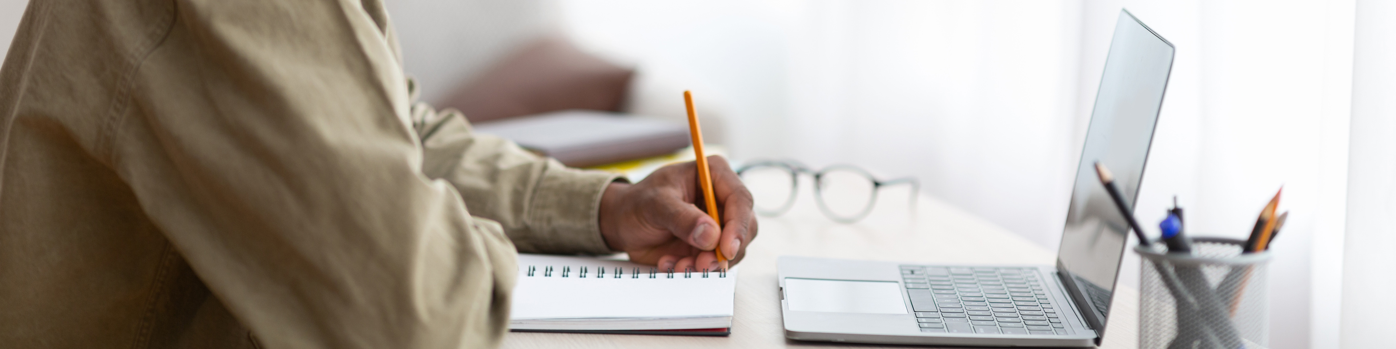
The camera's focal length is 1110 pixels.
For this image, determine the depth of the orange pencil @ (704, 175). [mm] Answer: roughly 894 millimetres
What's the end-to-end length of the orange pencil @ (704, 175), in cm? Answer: roughly 14.5 centimetres
